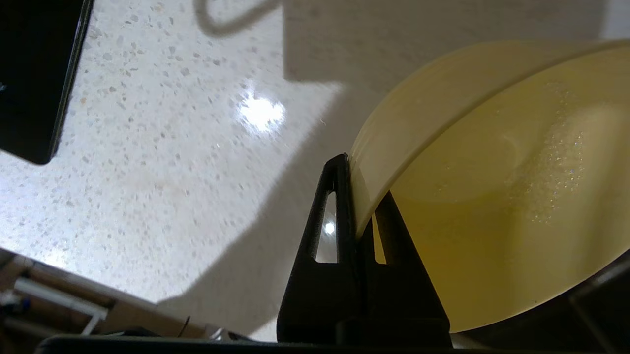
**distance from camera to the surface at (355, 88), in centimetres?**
approx. 19.6 cm

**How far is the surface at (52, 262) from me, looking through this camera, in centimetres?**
approx. 26.0 cm

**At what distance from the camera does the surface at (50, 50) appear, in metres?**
approx. 0.173 m

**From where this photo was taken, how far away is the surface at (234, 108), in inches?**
approx. 7.8 in

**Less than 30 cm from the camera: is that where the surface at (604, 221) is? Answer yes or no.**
yes

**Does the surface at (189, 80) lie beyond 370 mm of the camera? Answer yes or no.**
no

